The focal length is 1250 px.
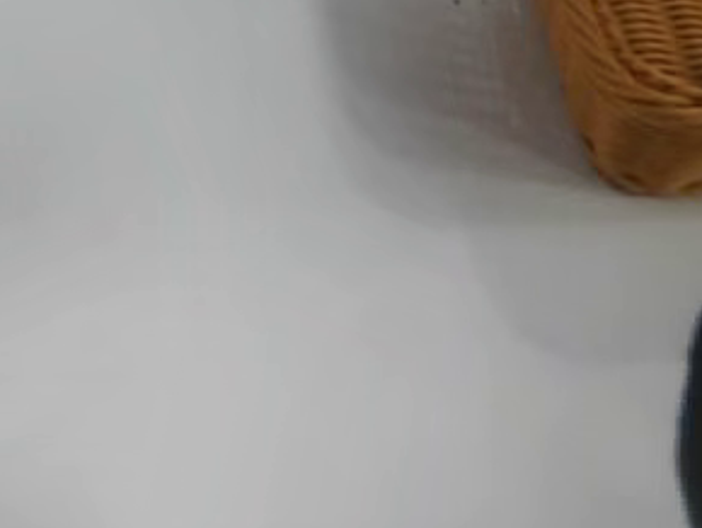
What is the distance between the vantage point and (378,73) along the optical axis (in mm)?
491

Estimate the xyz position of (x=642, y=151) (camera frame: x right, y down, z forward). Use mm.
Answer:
(98, -38, 423)

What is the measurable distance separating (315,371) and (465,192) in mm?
96

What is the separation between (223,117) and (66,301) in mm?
98

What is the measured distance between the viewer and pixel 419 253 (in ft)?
1.465

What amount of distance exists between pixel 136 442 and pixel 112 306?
49 mm

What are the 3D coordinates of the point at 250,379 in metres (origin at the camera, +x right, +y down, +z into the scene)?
(-0.033, 0.037, 0.410)

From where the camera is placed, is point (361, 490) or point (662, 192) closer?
point (361, 490)

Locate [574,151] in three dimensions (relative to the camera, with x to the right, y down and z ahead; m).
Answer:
(0.086, -0.043, 0.482)

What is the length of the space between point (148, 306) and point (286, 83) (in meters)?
0.114

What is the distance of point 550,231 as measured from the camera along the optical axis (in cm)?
45.9

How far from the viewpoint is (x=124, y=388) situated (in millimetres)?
402

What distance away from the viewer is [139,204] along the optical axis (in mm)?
442

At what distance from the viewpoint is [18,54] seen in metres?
0.473

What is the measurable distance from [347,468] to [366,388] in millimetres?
29

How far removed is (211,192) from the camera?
1.474 ft

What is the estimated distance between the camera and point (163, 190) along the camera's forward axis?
17.60 inches

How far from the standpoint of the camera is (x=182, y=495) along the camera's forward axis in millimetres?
385

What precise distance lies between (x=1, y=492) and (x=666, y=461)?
0.208m

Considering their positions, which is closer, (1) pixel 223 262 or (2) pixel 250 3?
(1) pixel 223 262
